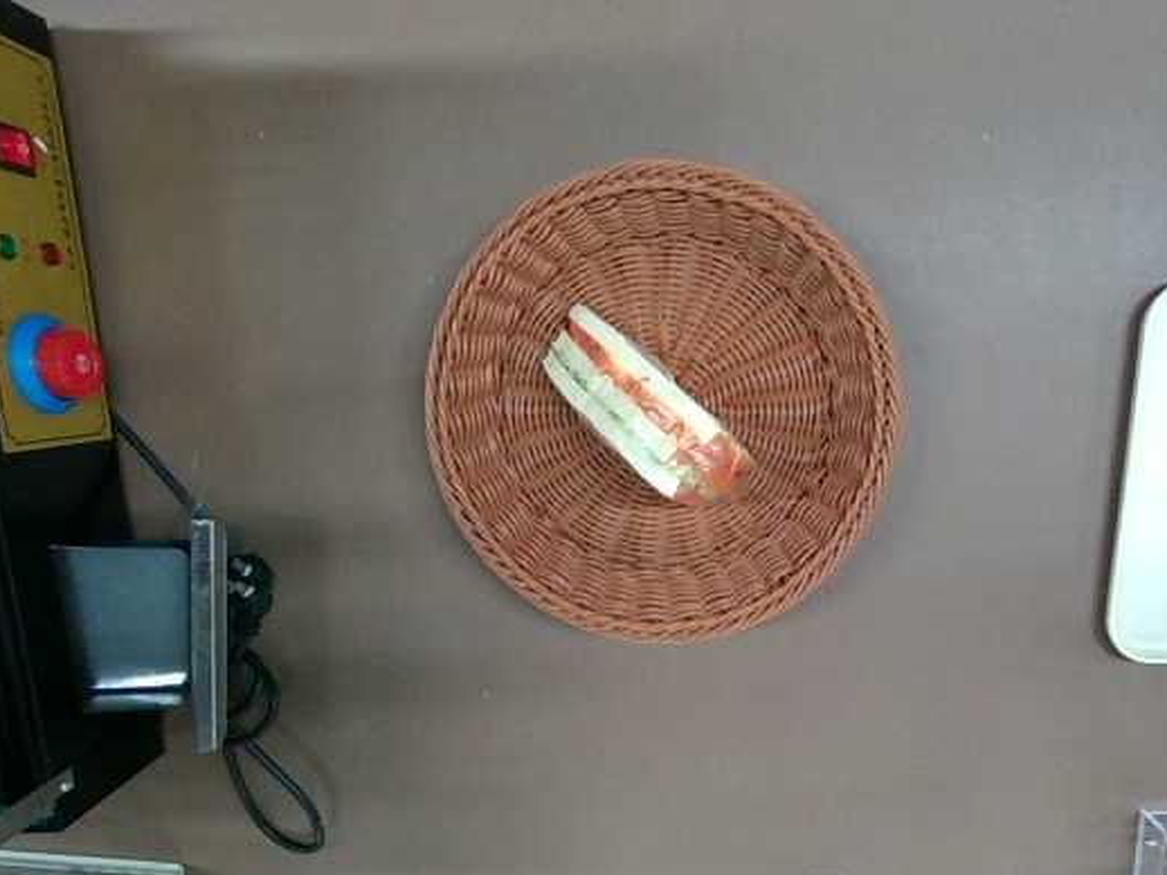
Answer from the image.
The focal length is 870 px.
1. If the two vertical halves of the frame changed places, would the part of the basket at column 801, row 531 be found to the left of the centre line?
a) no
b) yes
b) yes
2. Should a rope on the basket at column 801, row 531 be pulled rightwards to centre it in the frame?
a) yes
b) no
b) no
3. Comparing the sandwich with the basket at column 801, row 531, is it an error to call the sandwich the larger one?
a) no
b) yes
b) yes
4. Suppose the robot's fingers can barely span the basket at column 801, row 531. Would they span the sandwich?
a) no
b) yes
b) yes
